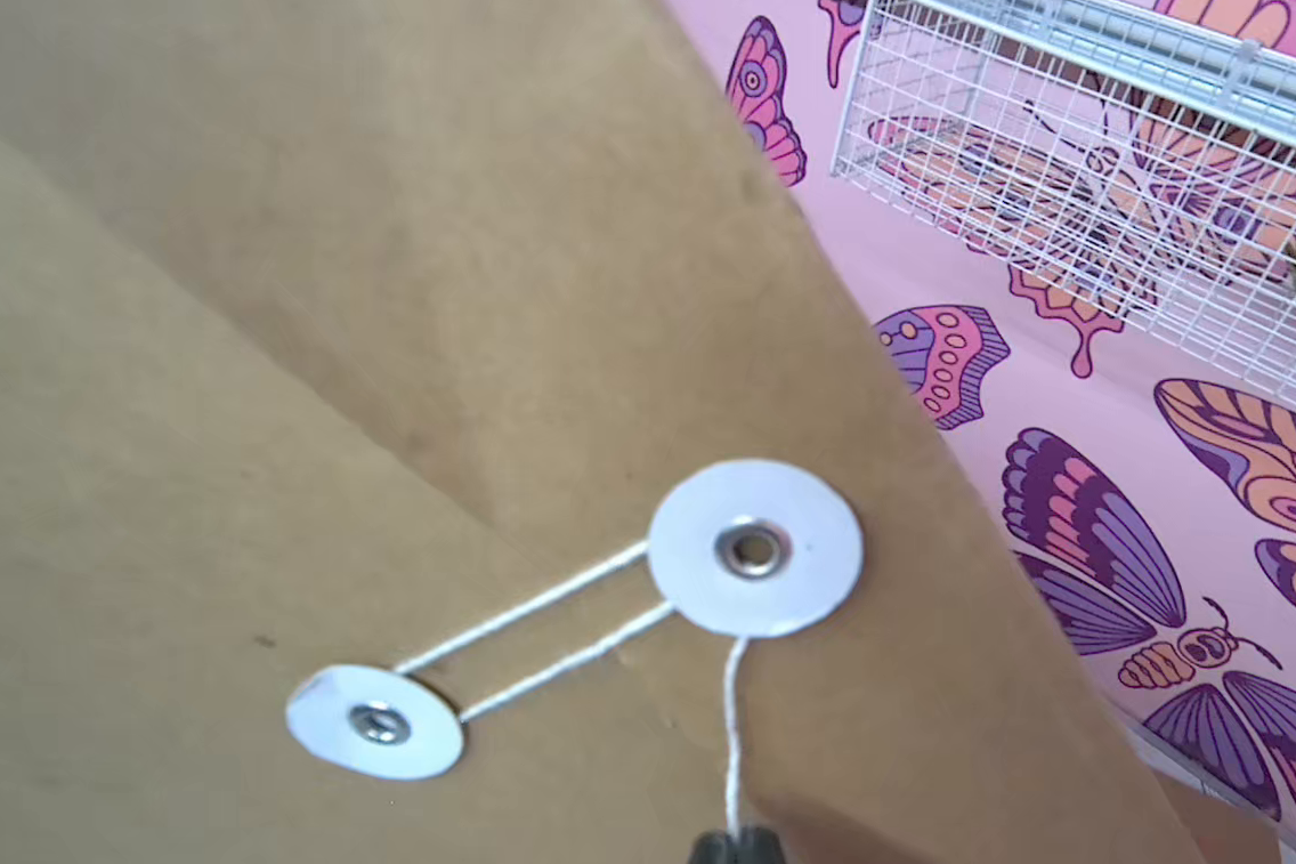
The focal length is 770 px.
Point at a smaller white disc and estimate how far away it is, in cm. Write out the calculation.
Pixel: (367, 717)
Endpoints: (292, 698), (464, 747)
Size in pixels = sqrt((464 - 292)^2 + (747 - 698)^2) = 179 px
Physical size ≈ 2.5 cm
Depth = focal length * physical size / size in pixels = 770 * 2.5 / 179 = 10.8 cm
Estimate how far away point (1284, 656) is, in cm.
51.5
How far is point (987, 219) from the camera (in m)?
0.537
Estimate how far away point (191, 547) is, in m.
0.097
